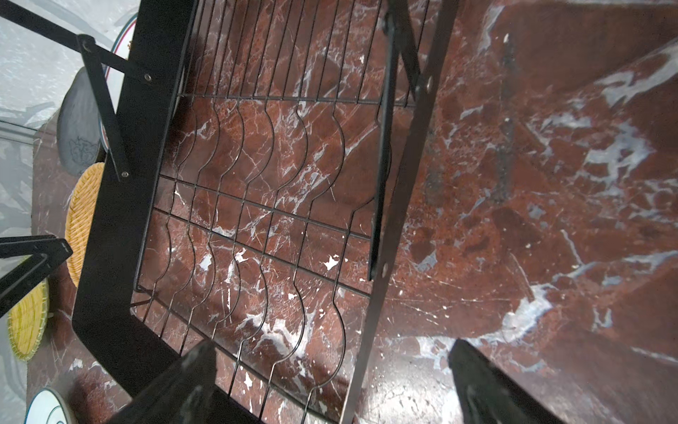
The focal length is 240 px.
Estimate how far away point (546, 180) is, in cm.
14.6
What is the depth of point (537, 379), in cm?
14.0
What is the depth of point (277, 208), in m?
0.233
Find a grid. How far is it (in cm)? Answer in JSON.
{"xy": [253, 278], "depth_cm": 23.9}
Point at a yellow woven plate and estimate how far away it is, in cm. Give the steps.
Position in the image: (85, 192)
Endpoints: (68, 270), (90, 166)
Apparent size = sqrt((90 - 68)^2 + (270 - 166)^2) = 106 px
Actual size ≈ 15.6 cm
Distance = focal length * actual size / apparent size = 240 * 15.6 / 106 = 35.3 cm
